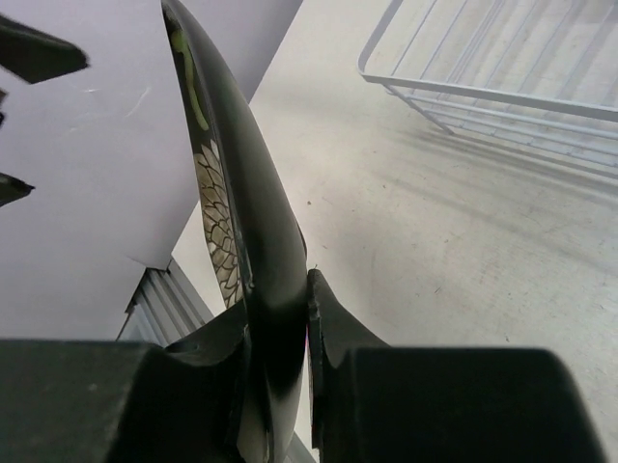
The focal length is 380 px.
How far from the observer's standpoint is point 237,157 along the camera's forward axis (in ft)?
0.37

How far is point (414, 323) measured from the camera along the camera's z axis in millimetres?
336

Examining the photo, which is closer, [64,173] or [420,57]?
[420,57]

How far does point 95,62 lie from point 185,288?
0.36 m

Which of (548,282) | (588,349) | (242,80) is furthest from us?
(242,80)

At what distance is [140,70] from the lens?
55.9 cm

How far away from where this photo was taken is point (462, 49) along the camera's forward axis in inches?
14.99

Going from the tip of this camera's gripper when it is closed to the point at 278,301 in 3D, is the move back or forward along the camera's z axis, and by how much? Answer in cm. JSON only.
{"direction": "back", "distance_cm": 3.1}

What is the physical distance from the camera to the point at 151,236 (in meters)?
0.68

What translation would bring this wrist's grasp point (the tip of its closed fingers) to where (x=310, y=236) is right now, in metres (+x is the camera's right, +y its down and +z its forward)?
(0.008, -0.017, 0.304)

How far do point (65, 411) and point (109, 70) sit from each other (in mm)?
624

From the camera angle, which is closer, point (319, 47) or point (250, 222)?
point (250, 222)

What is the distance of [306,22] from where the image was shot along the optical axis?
0.59 metres

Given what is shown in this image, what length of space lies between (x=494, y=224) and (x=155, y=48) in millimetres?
529

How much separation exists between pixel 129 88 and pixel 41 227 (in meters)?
0.25

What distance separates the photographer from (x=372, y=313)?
0.37 m

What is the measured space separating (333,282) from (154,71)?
0.43 meters

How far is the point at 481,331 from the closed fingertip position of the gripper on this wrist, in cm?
21.3

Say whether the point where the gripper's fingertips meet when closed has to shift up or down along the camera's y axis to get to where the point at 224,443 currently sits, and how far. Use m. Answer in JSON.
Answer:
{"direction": "down", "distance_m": 0.018}

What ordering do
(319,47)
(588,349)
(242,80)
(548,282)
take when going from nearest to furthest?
(588,349), (548,282), (319,47), (242,80)

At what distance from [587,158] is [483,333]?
0.15m

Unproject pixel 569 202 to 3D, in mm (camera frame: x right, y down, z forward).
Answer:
(195, -26, 281)

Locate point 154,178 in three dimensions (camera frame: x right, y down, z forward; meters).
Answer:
(-0.263, -0.099, 0.638)

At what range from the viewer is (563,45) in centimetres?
31.5

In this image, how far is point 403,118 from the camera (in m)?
0.41

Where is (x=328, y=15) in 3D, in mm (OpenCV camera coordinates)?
(29, -327, 554)

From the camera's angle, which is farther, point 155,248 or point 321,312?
point 155,248
